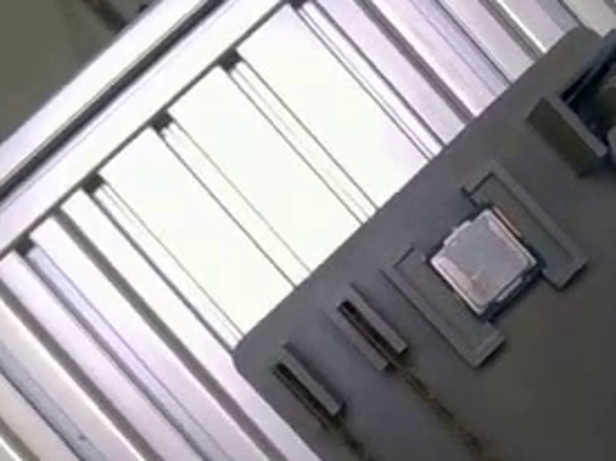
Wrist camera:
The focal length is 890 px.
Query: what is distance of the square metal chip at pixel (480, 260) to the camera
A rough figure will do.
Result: 35 centimetres.
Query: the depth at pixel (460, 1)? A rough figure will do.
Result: 39 centimetres.
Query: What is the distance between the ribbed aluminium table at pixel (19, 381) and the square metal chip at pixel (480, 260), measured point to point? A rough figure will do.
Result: 20 centimetres.
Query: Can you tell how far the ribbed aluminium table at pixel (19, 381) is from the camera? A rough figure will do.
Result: 39 centimetres.
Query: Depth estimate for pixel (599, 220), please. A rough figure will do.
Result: 36 centimetres.
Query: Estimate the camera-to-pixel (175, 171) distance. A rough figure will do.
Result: 39 centimetres.
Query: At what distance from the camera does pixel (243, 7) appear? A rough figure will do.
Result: 39 centimetres.
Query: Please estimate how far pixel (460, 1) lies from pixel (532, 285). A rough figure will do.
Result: 12 centimetres.
